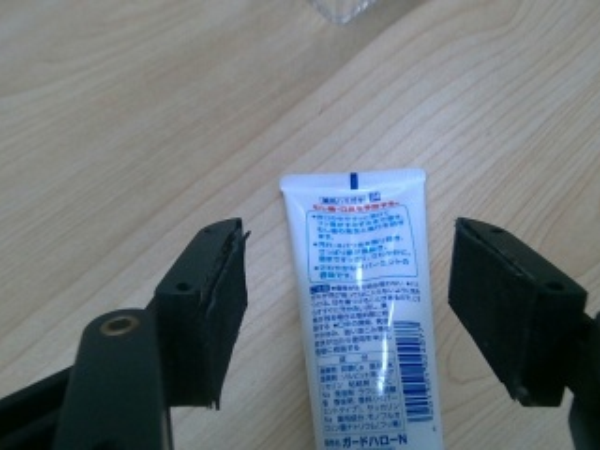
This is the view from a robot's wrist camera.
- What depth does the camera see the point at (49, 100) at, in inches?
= 7.8
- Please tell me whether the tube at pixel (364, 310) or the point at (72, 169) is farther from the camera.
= point at (72, 169)
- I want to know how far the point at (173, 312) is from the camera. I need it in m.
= 0.069
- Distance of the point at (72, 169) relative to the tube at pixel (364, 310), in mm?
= 146
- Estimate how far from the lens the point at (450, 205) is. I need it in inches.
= 7.0
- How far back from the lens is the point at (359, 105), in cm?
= 19.1
